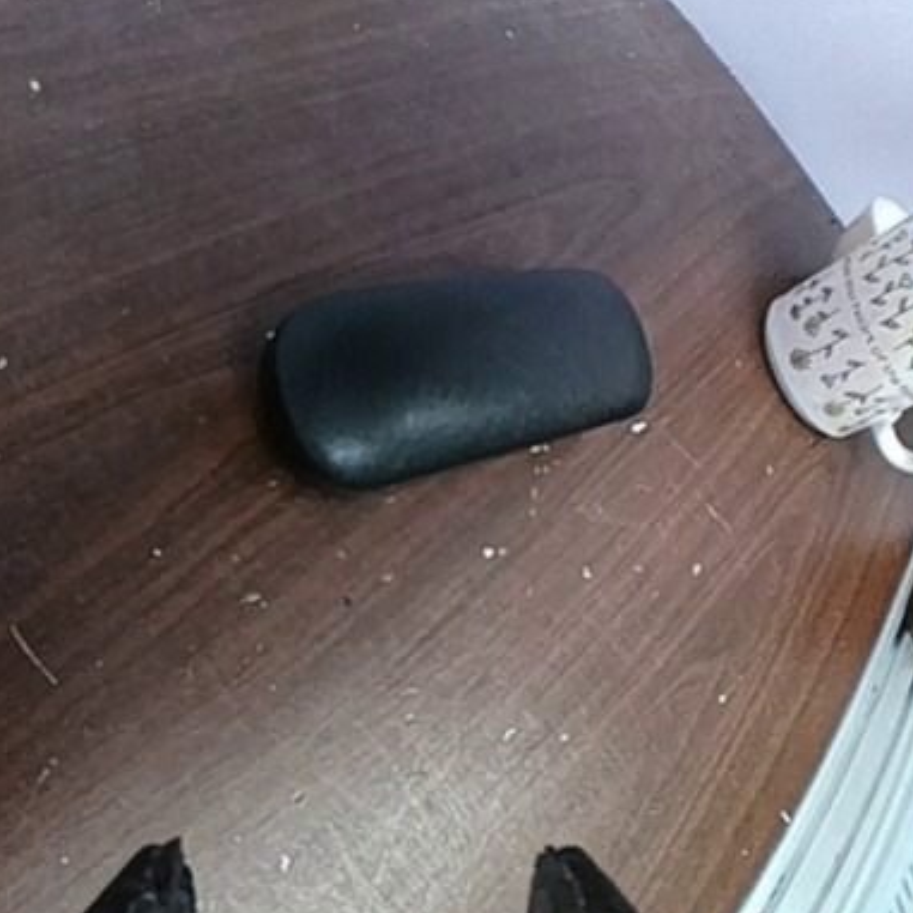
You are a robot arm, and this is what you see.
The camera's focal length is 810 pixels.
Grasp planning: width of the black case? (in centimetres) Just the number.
6.0
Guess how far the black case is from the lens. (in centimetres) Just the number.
23.5
